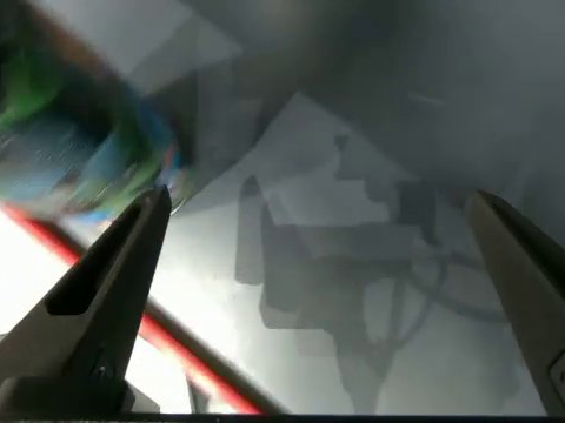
Where along the depth axis is the point at (471, 179), counting from the camera? Round it. Answer: 23 cm.
I'm trying to figure out if the point at (252, 123) or the point at (563, 405) is closer to the camera. Which? Answer: The point at (563, 405).
Quick one: depth of the point at (297, 323)? Round it. Answer: 22 cm.
Depth to the point at (166, 92), please. Round it. Answer: 23 cm.
